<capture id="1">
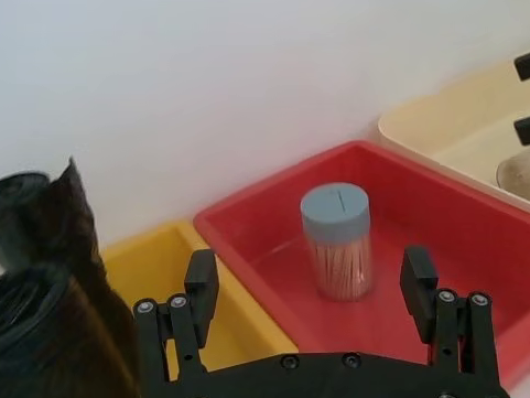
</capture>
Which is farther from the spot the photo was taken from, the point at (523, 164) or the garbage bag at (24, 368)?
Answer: point at (523, 164)
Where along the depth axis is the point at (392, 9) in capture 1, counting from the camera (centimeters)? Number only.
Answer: 41.9
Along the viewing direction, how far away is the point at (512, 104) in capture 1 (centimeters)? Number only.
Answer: 53.8
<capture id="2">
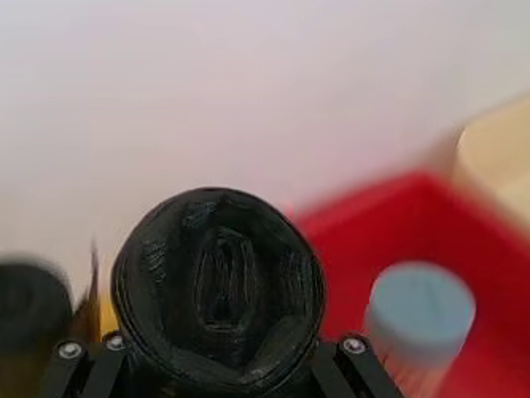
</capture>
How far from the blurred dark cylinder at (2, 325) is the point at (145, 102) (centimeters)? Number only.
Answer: 12.3
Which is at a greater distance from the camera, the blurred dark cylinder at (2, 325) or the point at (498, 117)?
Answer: point at (498, 117)
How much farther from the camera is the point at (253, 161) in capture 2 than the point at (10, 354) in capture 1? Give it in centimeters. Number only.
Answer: 19.8
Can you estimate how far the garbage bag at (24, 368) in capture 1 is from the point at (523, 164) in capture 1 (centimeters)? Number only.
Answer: 42.0
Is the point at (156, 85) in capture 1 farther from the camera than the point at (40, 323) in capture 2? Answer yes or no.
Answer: Yes.
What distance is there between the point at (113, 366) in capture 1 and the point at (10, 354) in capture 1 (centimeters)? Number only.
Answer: 4.9
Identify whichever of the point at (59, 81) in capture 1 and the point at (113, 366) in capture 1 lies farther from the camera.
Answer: point at (59, 81) in capture 1
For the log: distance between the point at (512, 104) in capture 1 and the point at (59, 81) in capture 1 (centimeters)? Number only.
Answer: 51.4
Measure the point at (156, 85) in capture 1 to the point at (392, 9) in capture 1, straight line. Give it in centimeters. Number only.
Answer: 24.4
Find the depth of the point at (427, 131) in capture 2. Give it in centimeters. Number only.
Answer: 43.4
